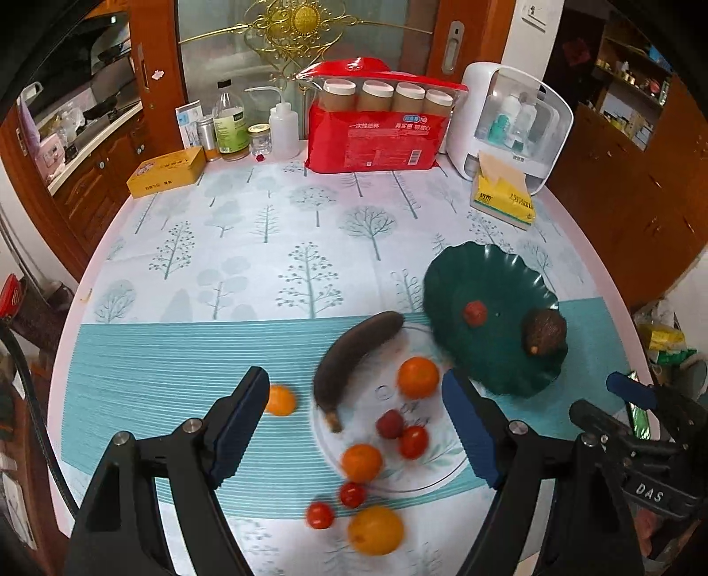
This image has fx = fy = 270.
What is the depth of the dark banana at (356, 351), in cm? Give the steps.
Actual size ~ 12.5 cm
Opposite edges: (321, 411), (380, 312)
Apparent size = sqrt((380 - 321)**2 + (411 - 312)**2) = 115 px
Distance from the camera = focal length * actual size / apparent size = 270 * 12.5 / 115 = 29.3 cm
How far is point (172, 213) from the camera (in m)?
0.421
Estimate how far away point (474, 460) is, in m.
0.073
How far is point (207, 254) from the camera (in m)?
0.371
